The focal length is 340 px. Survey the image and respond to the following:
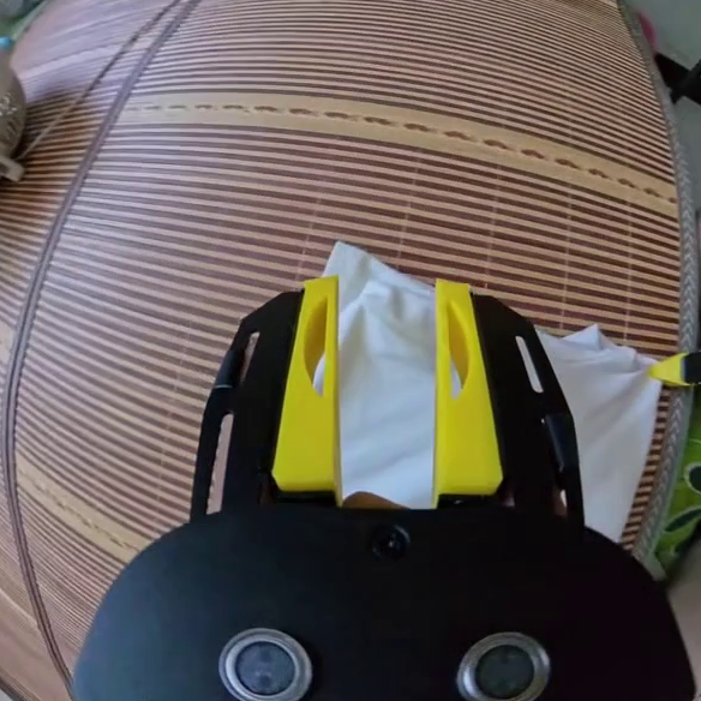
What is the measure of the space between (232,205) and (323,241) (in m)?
0.099

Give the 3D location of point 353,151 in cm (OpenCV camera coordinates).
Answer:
(0.0, -18.8, 28.4)

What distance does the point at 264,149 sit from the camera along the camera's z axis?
0.291 m

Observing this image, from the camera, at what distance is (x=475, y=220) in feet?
0.895

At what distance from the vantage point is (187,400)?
0.284 m

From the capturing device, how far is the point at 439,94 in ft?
0.915

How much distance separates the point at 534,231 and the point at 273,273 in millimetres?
244

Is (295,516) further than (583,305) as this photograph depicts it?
No

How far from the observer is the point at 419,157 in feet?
0.915

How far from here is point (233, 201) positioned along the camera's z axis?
292 millimetres

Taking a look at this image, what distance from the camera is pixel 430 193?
277 mm

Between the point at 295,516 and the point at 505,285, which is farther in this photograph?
the point at 505,285

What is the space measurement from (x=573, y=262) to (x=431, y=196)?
0.490 ft

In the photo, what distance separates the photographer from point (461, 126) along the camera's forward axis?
10.90 inches

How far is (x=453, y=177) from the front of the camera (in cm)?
27.6

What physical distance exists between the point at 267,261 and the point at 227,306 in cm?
5.4

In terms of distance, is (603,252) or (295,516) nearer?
(295,516)

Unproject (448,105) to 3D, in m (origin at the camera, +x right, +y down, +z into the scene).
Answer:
(0.101, -0.253, 0.278)

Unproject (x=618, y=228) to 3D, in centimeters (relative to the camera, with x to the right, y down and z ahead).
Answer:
(27.3, -11.2, 25.7)

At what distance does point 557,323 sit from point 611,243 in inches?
4.28

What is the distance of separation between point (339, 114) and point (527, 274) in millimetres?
246
